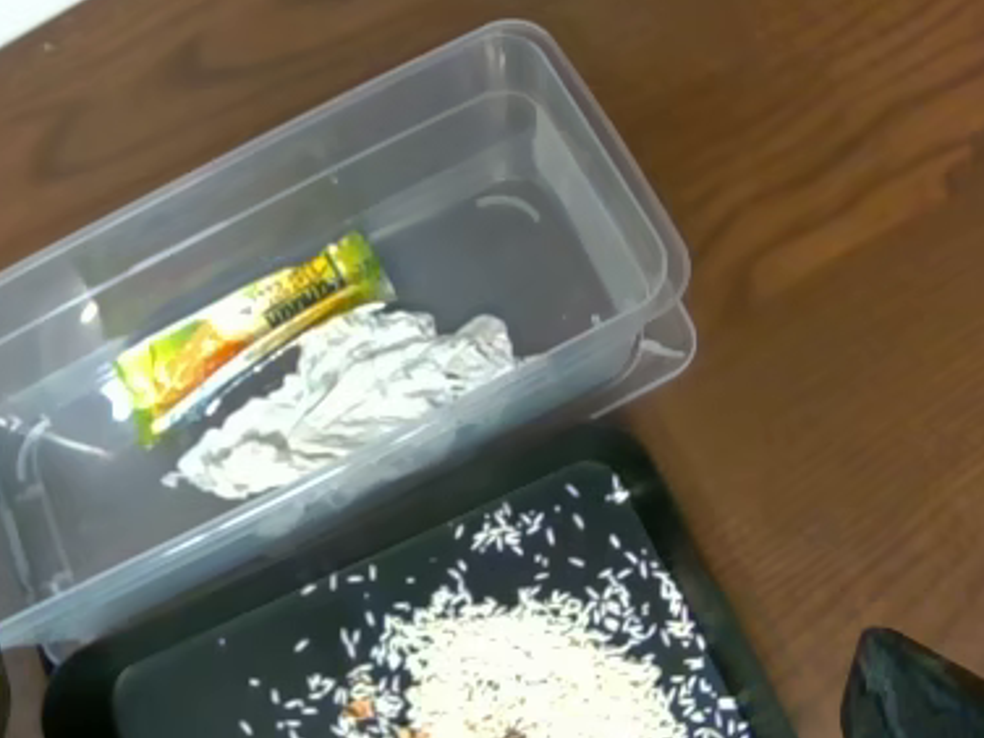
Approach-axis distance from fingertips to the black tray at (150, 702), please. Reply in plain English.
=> Looks like 21.1 cm.
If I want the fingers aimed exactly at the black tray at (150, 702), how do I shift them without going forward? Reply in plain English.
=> 11.8 cm to the left and 21.2 cm down to line up with the black tray at (150, 702).
